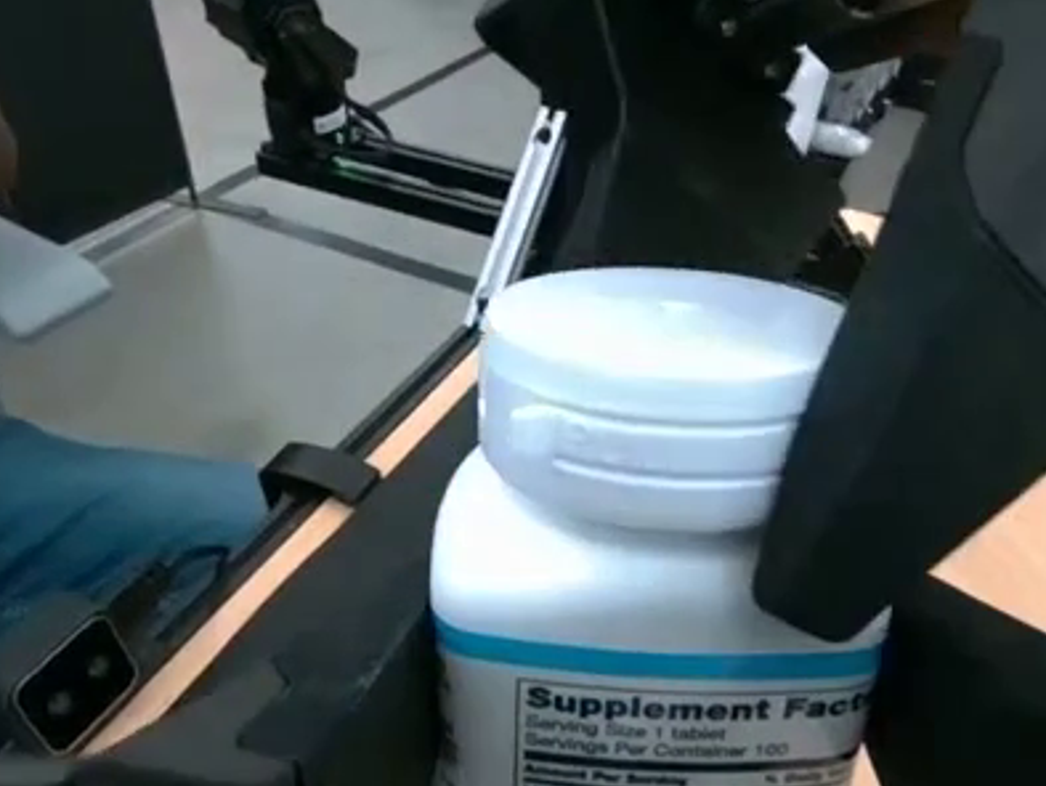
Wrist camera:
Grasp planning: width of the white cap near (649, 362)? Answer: Looks like 1.2 inches.
